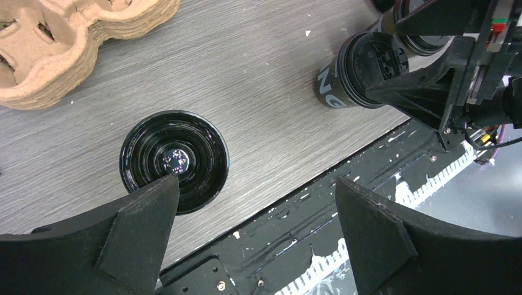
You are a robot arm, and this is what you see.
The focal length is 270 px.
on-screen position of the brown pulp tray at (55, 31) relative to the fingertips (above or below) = above
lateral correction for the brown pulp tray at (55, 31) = left 18.8 centimetres
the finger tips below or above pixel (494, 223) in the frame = above
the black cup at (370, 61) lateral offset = right 12.5 centimetres
